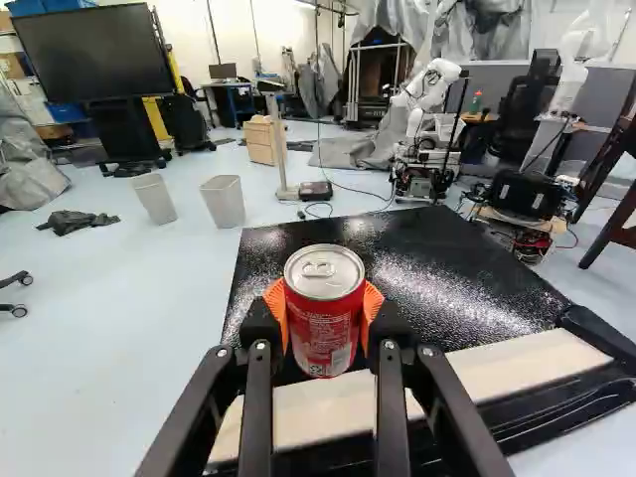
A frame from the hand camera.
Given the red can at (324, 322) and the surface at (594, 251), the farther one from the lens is the surface at (594, 251).
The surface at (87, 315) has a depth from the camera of 1.3m.
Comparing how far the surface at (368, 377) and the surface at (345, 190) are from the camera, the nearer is the surface at (368, 377).
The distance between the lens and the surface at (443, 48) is 2.8m.
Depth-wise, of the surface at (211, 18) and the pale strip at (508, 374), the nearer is the pale strip at (508, 374).
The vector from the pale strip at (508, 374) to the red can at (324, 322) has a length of 0.2m.
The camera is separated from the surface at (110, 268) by 1.7m.
